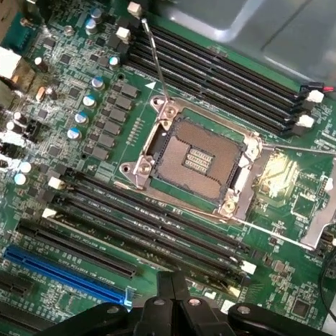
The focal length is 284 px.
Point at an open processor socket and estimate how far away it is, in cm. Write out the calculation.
Pixel: (197, 154)
Edge pixels: (147, 138), (247, 182)
Apparent size = sqrt((247 - 147)^2 + (182 - 138)^2) = 109 px
Real size ≈ 8.3 cm
Distance from the camera = focal length * real size / apparent size = 284 * 8.3 / 109 = 21.6 cm
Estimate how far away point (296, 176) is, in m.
0.22
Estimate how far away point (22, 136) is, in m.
0.20
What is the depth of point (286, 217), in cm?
22.1
